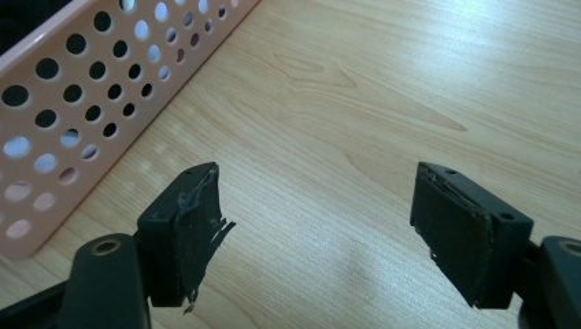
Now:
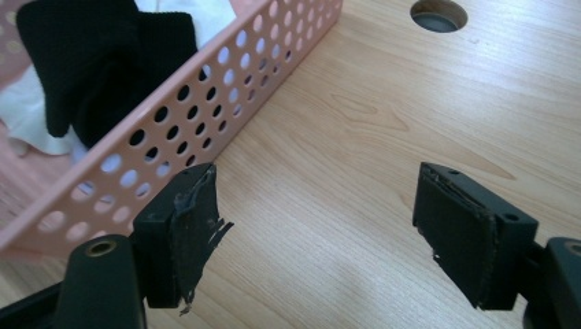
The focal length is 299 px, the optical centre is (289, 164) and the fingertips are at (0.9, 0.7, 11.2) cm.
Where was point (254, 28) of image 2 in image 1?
out of view
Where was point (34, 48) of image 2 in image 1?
out of view
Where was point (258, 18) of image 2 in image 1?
out of view
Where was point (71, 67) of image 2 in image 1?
out of view
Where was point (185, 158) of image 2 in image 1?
[101, 126]
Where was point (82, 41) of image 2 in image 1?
out of view
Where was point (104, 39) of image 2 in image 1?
out of view
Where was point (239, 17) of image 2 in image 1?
out of view
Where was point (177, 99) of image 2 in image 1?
[69, 51]
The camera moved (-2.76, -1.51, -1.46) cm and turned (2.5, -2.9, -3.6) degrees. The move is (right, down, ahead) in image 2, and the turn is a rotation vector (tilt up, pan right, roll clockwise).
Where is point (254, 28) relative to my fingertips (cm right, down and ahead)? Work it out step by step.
Match in image 1: out of view, so can't triangulate
Estimated depth ≈ 16.7 cm
Right of the camera = (x - centre x) · depth / focal length = (254 - 289) · 16.7 / 299 = -2.0 cm
Down from the camera = (y - centre y) · depth / focal length = (28 - 164) · 16.7 / 299 = -7.6 cm
From the fingertips = (right, down, depth) - fingertips = (-2.0, -7.6, 16.7) - (0.9, 0.7, 11.2) = (-2.9, -8.3, 5.5) cm
Is that point where the fingertips would close? no
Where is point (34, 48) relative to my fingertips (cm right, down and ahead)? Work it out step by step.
Match in image 1: out of view, so can't triangulate
Estimated depth ≈ 18.5 cm
Right of the camera = (x - centre x) · depth / focal length = (34 - 289) · 18.5 / 299 = -15.8 cm
Down from the camera = (y - centre y) · depth / focal length = (48 - 164) · 18.5 / 299 = -7.2 cm
From the fingertips = (right, down, depth) - fingertips = (-15.8, -7.2, 18.5) - (0.9, 0.7, 11.2) = (-16.7, -7.9, 7.3) cm
Is that point where the fingertips would close? no
